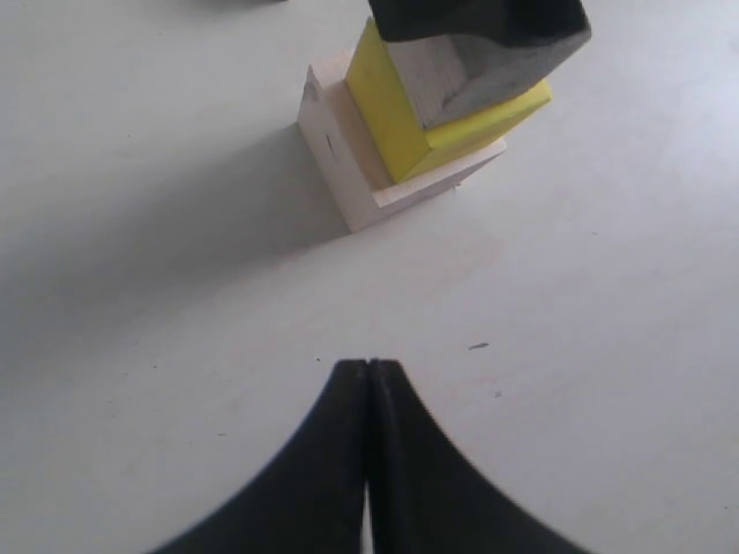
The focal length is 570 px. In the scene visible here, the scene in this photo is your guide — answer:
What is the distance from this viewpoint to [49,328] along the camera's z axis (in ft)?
1.030

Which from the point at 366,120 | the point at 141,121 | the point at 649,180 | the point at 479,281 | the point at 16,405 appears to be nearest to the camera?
the point at 366,120

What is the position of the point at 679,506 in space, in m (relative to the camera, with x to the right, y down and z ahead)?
(0.204, 0.167, 0.376)

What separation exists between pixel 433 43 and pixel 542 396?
0.833ft

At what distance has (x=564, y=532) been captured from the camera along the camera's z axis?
1.172ft

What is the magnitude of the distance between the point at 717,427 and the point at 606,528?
4.16 inches

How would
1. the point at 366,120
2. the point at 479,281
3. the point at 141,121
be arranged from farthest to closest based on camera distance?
the point at 479,281 → the point at 141,121 → the point at 366,120

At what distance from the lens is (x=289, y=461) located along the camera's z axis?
0.078 m

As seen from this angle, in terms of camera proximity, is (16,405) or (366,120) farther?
(16,405)

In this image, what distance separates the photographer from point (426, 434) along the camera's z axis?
3.42 inches

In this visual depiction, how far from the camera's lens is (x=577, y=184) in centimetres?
39.4

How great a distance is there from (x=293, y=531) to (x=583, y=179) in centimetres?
37.9

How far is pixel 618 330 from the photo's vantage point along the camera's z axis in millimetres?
385

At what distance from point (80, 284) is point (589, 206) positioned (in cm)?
32.6

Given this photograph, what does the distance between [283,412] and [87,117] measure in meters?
0.207

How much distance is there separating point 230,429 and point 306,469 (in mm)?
269

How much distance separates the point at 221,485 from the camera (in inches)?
12.61

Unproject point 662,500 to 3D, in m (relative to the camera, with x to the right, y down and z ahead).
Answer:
(0.192, 0.162, 0.374)

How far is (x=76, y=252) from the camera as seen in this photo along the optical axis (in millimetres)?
323

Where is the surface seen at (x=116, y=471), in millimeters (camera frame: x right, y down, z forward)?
(-136, 119, 311)

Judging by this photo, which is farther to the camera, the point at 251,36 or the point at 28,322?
the point at 251,36

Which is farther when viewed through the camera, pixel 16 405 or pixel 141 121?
pixel 141 121

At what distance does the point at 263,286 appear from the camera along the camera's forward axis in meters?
0.341
